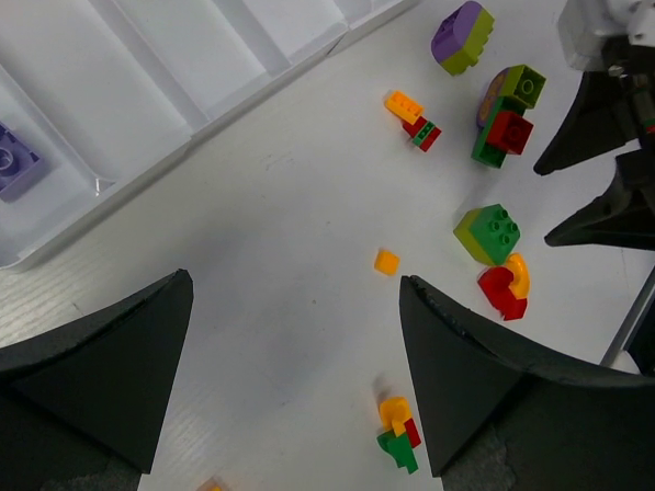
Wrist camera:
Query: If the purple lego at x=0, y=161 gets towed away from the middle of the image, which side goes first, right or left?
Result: left
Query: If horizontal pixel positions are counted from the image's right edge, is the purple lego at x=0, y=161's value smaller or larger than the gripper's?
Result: larger
